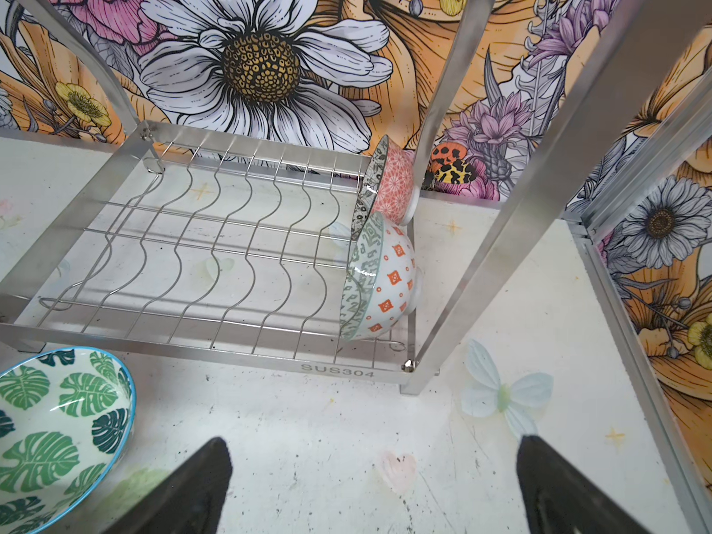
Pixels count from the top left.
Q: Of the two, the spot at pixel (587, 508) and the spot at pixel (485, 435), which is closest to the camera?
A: The spot at pixel (587, 508)
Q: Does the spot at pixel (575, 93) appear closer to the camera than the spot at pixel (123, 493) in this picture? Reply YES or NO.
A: YES
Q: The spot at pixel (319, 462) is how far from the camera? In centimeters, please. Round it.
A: 27 cm
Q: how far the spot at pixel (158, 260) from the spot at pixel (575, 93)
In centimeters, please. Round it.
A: 43 cm
